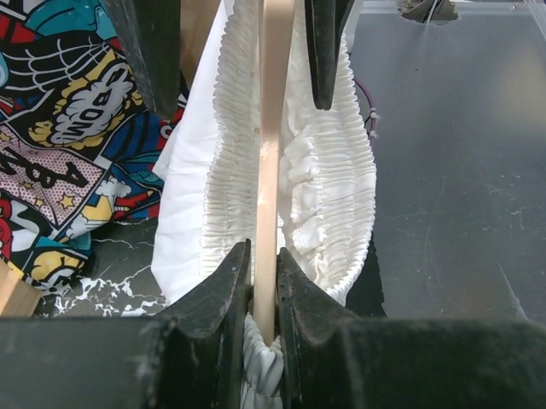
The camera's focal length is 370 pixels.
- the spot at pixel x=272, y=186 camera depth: 0.122 meters
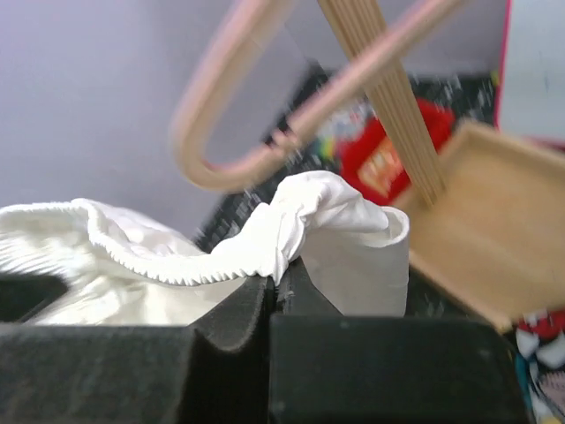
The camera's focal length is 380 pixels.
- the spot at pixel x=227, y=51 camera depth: 0.216 meters
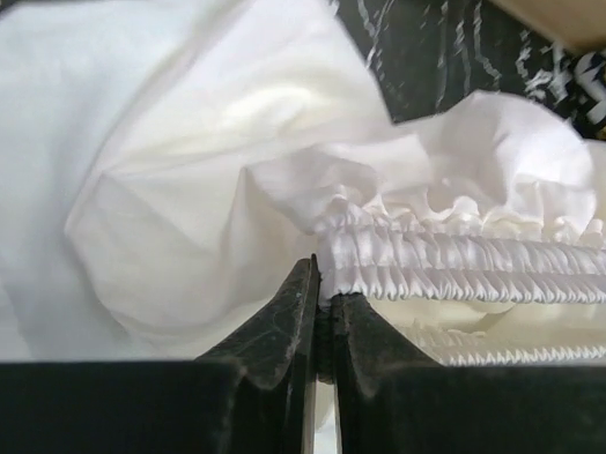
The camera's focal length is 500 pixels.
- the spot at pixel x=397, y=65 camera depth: 0.253 meters
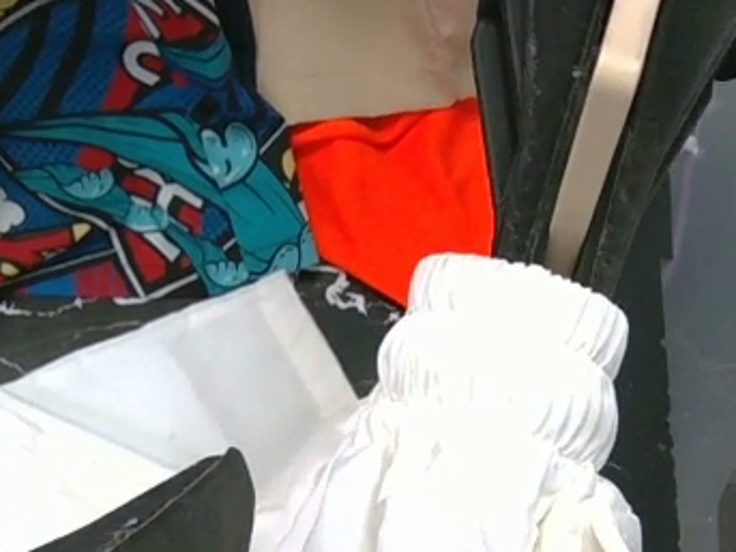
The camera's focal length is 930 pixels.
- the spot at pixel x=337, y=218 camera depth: 0.495 meters
